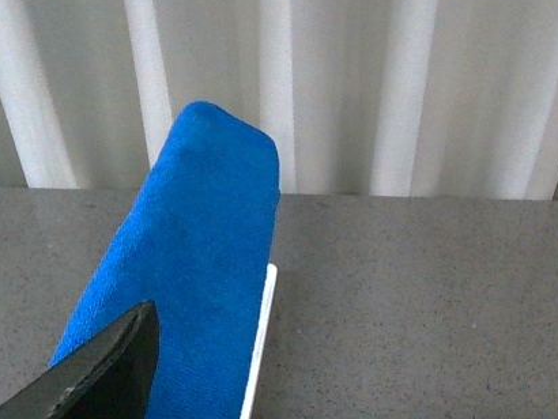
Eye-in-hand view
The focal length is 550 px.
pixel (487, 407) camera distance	41.6 cm
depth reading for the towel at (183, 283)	29.9 cm
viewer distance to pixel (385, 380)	44.2 cm
